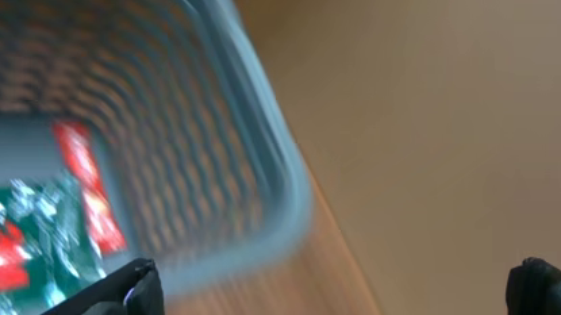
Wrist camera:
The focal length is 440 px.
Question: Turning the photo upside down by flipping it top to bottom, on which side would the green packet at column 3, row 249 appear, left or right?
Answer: left

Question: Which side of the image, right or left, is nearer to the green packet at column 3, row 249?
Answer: left

